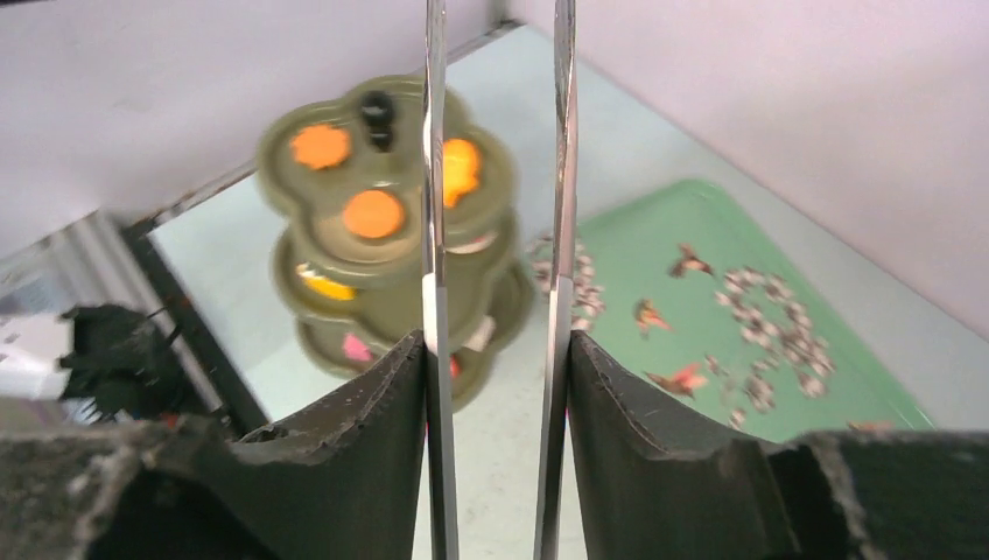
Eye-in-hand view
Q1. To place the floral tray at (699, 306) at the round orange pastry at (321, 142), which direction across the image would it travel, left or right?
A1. left

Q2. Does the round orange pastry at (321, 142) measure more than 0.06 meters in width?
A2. No.

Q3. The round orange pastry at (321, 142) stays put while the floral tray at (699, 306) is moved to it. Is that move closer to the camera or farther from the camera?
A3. closer

